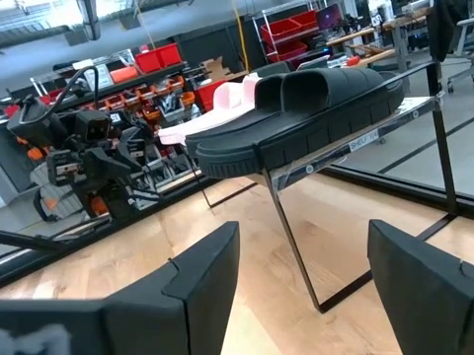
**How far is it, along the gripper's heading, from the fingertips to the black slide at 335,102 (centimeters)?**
19.0cm

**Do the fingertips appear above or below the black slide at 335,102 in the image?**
below

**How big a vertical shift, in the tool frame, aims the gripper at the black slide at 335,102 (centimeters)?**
2.1cm up

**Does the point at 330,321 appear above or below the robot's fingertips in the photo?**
below

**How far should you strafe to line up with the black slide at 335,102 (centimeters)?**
4.4cm to the right

